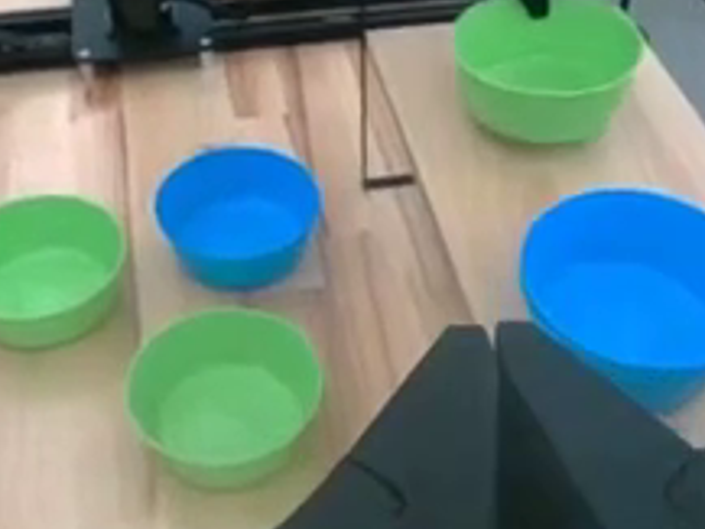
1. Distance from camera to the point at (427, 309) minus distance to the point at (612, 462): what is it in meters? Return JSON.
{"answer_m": 0.68}
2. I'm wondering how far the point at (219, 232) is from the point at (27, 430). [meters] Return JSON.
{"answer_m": 0.21}
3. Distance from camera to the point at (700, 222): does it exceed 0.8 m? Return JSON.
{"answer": false}
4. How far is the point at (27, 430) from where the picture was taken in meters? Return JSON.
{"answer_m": 0.68}
